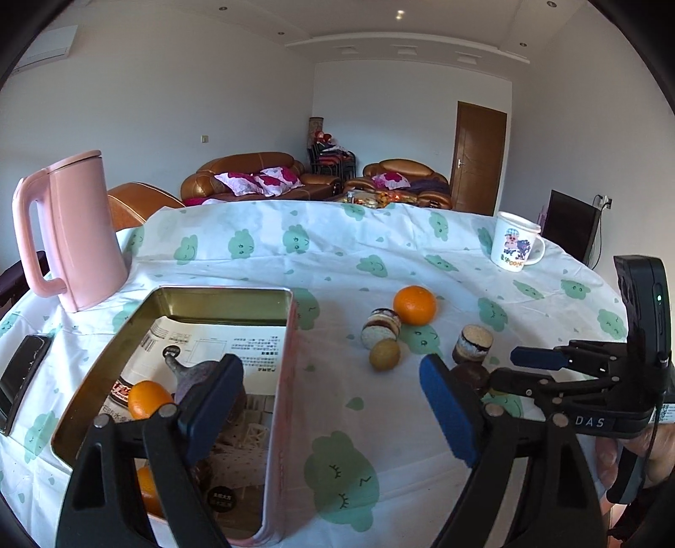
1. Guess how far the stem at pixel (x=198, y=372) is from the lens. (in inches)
About 5.4 in.
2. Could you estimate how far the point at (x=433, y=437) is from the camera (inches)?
About 6.0 in.
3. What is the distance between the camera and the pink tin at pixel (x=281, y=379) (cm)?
About 14.3 cm.
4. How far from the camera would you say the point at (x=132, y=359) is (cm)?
About 17.6 cm.
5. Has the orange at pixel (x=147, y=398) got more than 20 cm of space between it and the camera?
No.
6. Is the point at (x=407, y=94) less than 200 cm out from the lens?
No.
